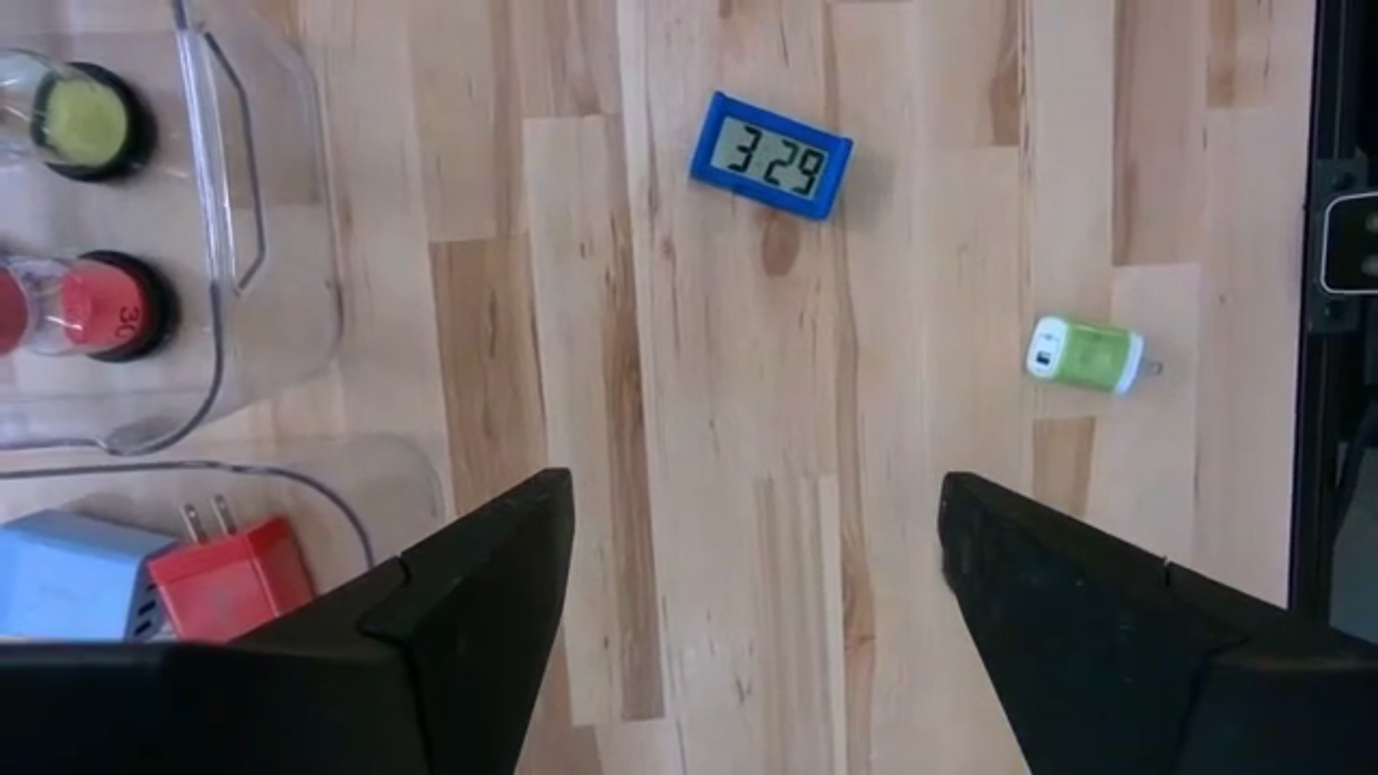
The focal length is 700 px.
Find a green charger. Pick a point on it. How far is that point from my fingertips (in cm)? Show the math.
Where the fingertips would meet: pixel (758, 515), depth ≈ 11.0 cm
Green charger: pixel (1086, 354), depth ≈ 29.5 cm
Ahead = object depth - fingertip depth = 29.5 - 11.0 = 18.5 cm
Right of the fingertips ≈ 15.7 cm
Down from the fingertips ≈ -3.6 cm
Distance = √(ahead² + right² + down²) = √(18.5² + 15.7² + (-3.6)²) = 24.5 cm
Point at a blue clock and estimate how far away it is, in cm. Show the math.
Position in the image: (769, 158)
Opposite edges: (700, 133), (843, 182)
Span in the image = √((843 - 700)² + (182 - 133)²) = 151 px
True span ≈ 6.3 cm
Distance from the camera = focal length · true span / span in the image = 700 · 6.3 / 151 = 29.2 cm
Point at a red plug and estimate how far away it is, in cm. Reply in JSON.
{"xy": [227, 586], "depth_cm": 28.1}
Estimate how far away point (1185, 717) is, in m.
0.060
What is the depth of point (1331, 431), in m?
0.335
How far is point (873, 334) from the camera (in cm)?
31.8
